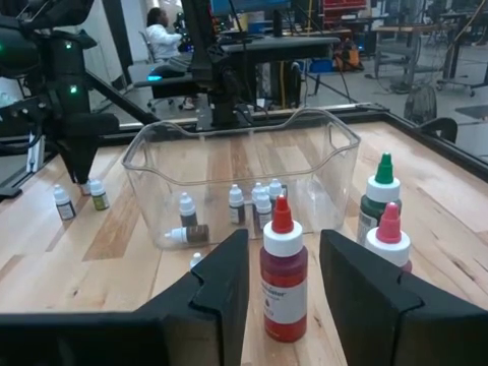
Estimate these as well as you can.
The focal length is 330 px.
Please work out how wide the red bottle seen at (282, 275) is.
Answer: Best guess: 3.3 cm.
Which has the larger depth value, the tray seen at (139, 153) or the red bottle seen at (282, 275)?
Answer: The tray is the farther one.
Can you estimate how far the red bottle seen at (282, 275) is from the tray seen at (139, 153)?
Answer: approx 21.2 cm
